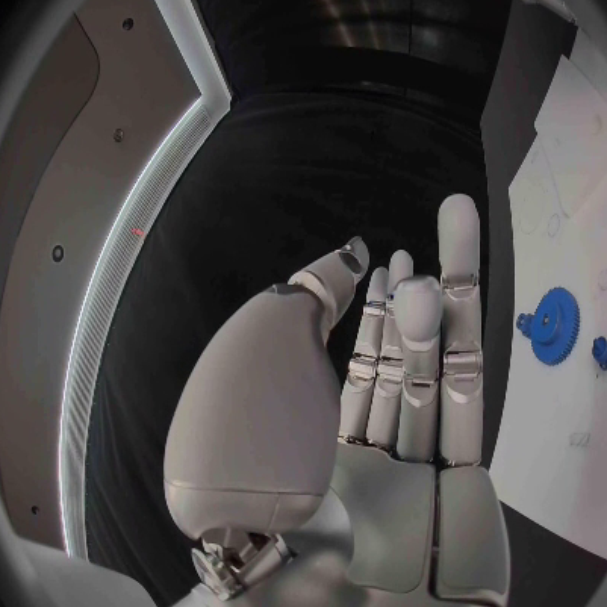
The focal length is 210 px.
Find the distance between the spot at pixel (x=309, y=255) and the camera.
(A) 0.572 m (B) 0.345 m
A
Estimate the distance from the camera to the spot at pixel (x=197, y=341).
(A) 0.617 m (B) 0.379 m (C) 1.002 m (D) 1.629 m
A
how far between the spot at pixel (x=385, y=153) and the spot at pixel (x=197, y=341)
(A) 1.591 m (B) 3.191 m (C) 0.793 m (D) 0.395 m
C
i need the depth for the spot at pixel (x=164, y=196)
(A) 0.980 m (B) 1.646 m
A
Please verify whether the lens is less than 1 m from the spot at pixel (x=218, y=308).
(A) Yes (B) No
A
Nearer to camera: the spot at pixel (x=385, y=153), or the spot at pixel (x=233, y=168)?
(A) the spot at pixel (x=385, y=153) (B) the spot at pixel (x=233, y=168)
A
How far away does the spot at pixel (x=288, y=129) sit from the point where this was shot?
(A) 0.800 m (B) 0.508 m
A
